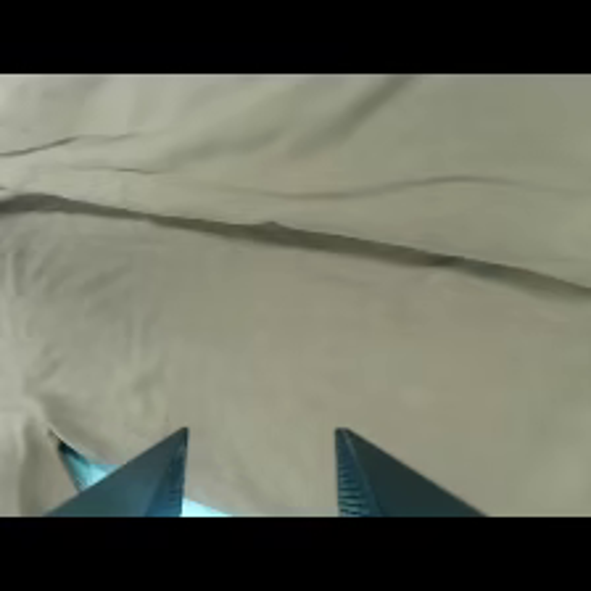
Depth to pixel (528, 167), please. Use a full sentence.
From where the picture was taken, pixel (528, 167) is about 31.4 cm away.
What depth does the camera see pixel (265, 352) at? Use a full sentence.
Pixel (265, 352) has a depth from the camera of 41.2 cm.
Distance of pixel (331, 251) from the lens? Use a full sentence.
As far as I can tell, pixel (331, 251) is 38.1 cm from the camera.
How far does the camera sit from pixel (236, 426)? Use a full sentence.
Looking through the camera, pixel (236, 426) is about 43.0 cm away.
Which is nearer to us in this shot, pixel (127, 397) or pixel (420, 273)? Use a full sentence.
Of pixel (127, 397) and pixel (420, 273), the one in front from the camera's view is pixel (420, 273).
